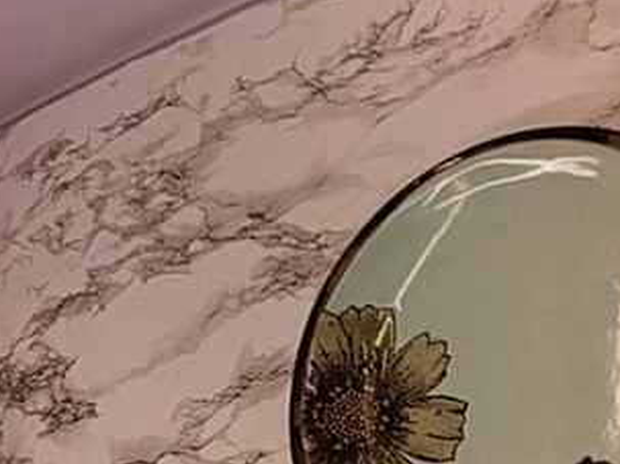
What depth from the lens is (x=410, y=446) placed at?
0.969 feet

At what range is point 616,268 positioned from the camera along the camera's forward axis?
27.7cm

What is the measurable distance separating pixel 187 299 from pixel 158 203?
3.69 inches

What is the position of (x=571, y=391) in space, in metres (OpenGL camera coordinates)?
(0.107, -0.066, -0.272)

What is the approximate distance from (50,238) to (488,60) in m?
0.40

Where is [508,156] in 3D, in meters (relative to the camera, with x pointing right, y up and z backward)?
(0.088, 0.033, -0.304)

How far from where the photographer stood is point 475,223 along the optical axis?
0.32 meters

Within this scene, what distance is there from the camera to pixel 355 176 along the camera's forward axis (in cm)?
41.5

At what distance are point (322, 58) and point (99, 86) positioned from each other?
0.877ft

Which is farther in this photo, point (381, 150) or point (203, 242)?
point (203, 242)

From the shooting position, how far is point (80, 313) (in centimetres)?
52.2

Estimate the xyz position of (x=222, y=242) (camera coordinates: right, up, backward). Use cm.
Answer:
(-5.7, -0.7, -46.0)

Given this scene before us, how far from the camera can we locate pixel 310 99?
463 mm

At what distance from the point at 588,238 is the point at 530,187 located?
3.4cm

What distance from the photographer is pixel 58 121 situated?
2.182 ft

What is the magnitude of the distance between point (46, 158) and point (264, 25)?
0.883ft

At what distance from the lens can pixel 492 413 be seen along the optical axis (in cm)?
28.7

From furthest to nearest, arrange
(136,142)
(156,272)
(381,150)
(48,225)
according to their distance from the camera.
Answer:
1. (48,225)
2. (136,142)
3. (156,272)
4. (381,150)

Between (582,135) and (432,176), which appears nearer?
(582,135)

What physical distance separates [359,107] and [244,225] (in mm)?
105

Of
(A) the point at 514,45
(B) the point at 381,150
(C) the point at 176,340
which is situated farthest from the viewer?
(C) the point at 176,340

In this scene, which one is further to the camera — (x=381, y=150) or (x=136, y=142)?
(x=136, y=142)

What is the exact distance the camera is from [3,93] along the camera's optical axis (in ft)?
2.36
